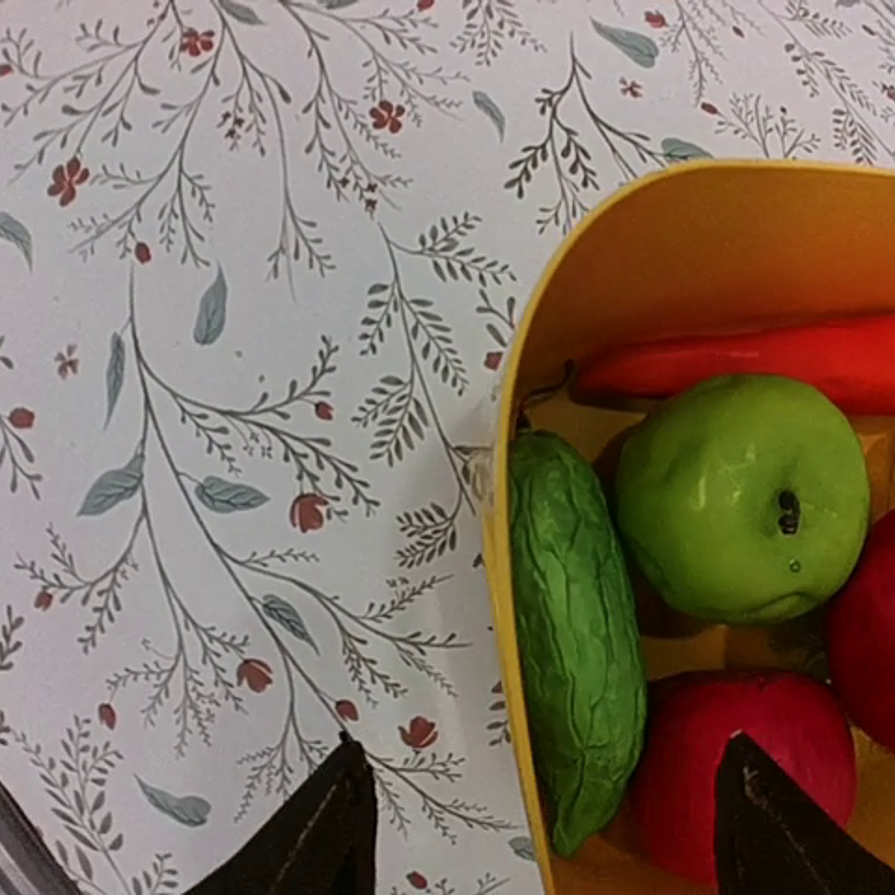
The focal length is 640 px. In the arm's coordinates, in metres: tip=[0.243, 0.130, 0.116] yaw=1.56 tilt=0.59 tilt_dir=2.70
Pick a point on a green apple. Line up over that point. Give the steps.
Green apple: pixel (741, 493)
Where the gripper would land: (451, 637)
Offset right in the picture: about 0.064 m
Offset up in the picture: about 0.044 m
Picture right, in the arm's axes = (cos(yaw), sin(yaw)) = (cos(1.56), sin(1.56)) = (0.011, 1.000)
Picture up, in the arm's axes = (-sin(yaw), cos(yaw)) = (-1.000, 0.011)
Move = offset right * picture right + offset up * picture up = 0.064 * (0.011, 1.000) + 0.044 * (-1.000, 0.011) = (-0.043, 0.064) m
New position = tip + move = (0.243, 0.130) + (-0.043, 0.064) = (0.200, 0.194) m
Length of the move = sqrt((-0.043)^2 + 0.064^2) = 0.077 m
Lined up already (within 0.02 m)? 0.077 >= 0.02, so no
